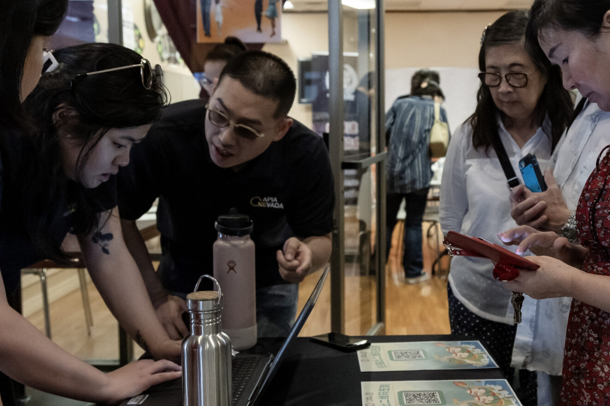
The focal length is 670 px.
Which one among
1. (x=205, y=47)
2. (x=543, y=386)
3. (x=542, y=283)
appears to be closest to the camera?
(x=542, y=283)

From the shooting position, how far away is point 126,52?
52.9 inches

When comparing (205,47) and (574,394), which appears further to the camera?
(205,47)

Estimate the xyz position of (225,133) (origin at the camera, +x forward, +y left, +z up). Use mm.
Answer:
(1791, 204, 183)

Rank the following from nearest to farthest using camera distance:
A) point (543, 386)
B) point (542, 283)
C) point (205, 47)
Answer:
point (542, 283), point (543, 386), point (205, 47)

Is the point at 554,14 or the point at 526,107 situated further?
the point at 526,107

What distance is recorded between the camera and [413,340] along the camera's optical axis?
1.52m

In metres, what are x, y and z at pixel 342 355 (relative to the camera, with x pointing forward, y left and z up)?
(1.45, -0.08, -0.33)

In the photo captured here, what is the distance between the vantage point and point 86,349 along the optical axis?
3.74m

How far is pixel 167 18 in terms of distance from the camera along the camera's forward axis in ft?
9.98

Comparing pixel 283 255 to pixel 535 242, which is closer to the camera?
pixel 535 242

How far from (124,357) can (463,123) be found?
2.04 metres

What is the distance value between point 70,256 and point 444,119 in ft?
17.0

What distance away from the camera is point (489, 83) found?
1.83 meters

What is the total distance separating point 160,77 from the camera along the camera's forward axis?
1380mm

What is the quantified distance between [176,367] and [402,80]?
25.5ft

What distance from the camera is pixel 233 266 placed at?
1.40m

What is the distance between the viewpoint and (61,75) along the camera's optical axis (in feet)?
4.35

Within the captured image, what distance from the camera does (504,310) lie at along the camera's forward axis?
5.93ft

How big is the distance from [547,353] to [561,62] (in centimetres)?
76

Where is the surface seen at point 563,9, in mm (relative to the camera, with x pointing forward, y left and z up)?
(1074, -432, 323)

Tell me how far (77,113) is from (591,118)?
1138mm

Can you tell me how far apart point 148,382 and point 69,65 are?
615 millimetres
